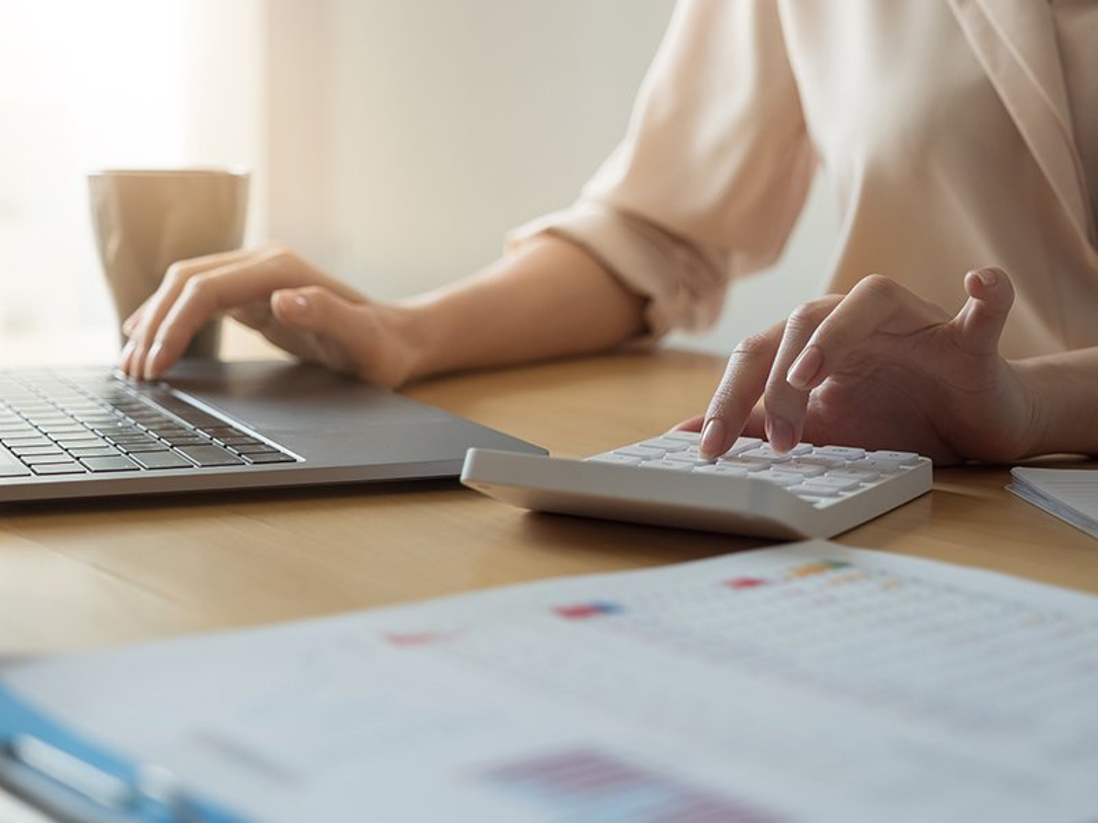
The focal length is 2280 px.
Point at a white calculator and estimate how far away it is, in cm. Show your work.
Location: (708, 486)
Edge pixels: (461, 478), (927, 490)
Size in the image = sqrt((927 - 461)^2 + (490 - 478)^2) = 466 px
True size ≈ 16.0 cm
Depth = focal length * true size / size in the image = 2280 * 16.0 / 466 = 78.3 cm
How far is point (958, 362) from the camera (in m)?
0.875
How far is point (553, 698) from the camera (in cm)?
61.6
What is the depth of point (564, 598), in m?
0.689
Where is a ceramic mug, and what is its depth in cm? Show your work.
Location: (164, 229)
Edge pixels: (118, 323), (203, 169)
Size in the image = sqrt((203 - 118)^2 + (323 - 169)^2) = 176 px
True size ≈ 9.1 cm
Depth = focal length * true size / size in the image = 2280 * 9.1 / 176 = 117.9 cm
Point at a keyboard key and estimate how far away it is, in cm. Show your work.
Location: (209, 456)
Edge pixels: (177, 450), (243, 461)
Size in the image = sqrt((243 - 177)^2 + (461 - 450)^2) = 67 px
True size ≈ 2.5 cm
Depth = focal length * true size / size in the image = 2280 * 2.5 / 67 = 85.1 cm
